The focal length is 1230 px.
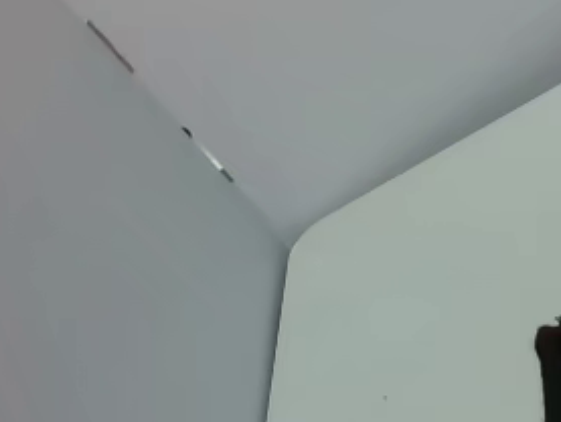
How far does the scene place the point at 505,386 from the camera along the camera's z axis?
25.05 inches

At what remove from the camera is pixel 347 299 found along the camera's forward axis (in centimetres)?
81.3

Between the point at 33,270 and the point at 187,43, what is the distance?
258 millimetres

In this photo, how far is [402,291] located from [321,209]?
168 mm

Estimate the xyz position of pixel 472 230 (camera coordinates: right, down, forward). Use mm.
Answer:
(120, 12, 767)

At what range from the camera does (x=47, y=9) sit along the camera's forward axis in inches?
31.49

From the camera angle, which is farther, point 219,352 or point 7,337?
point 219,352

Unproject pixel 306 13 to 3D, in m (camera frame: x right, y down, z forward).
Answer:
(0.018, -0.132, 0.838)

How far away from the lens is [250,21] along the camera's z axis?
2.761 ft

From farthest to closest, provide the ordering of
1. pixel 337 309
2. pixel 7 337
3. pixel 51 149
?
pixel 337 309, pixel 51 149, pixel 7 337

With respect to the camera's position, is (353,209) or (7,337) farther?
(353,209)

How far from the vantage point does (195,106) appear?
34.46 inches

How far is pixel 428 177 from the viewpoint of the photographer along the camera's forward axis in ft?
2.807

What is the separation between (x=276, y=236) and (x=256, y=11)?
0.601 ft

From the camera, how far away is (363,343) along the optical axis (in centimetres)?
76.0

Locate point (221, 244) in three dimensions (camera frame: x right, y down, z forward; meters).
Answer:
(-0.040, 0.023, 0.852)

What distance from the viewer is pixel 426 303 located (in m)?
0.745

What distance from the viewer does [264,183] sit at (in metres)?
0.913

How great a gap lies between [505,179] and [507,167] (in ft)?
0.039

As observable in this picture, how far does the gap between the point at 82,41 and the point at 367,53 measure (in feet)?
0.625

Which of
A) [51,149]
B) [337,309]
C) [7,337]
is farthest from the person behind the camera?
[337,309]

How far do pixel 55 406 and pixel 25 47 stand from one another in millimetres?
245
